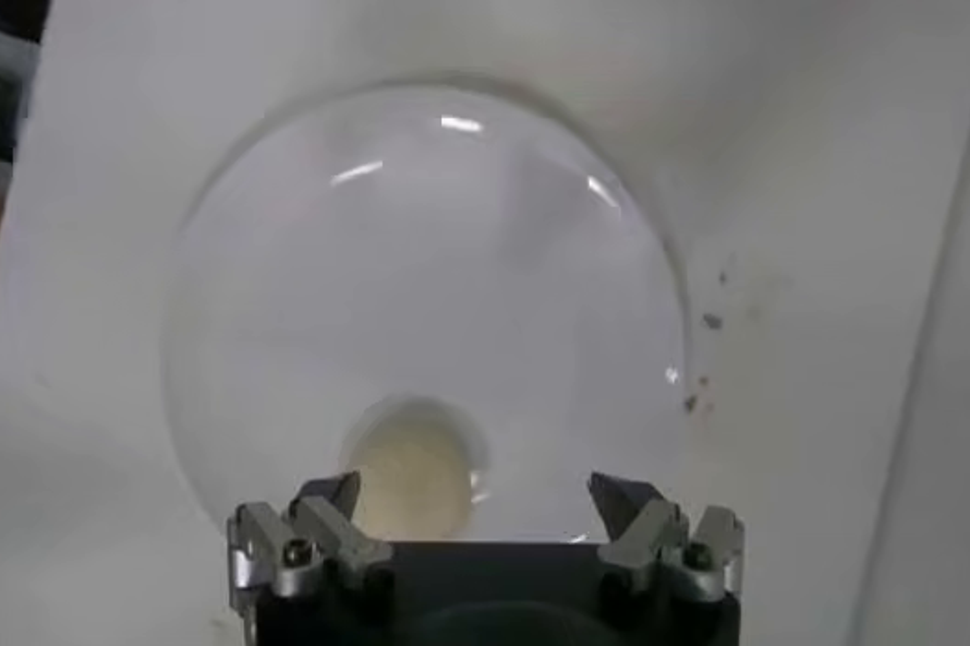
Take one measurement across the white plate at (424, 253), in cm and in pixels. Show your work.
Actual span ≈ 31.4 cm
Opposite edges: (170, 312), (680, 312)
Apparent span = 680 - 170 = 510 px
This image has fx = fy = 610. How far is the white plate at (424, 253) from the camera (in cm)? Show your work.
Depth = focal length · actual span / apparent span = 610 · 31.4 / 510 = 37.6 cm
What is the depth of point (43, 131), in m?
0.360
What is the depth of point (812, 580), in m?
0.413
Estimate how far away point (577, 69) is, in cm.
38.7
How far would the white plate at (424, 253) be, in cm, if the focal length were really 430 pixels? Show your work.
Depth = focal length · actual span / apparent span = 430 · 31.4 / 510 = 26.5 cm
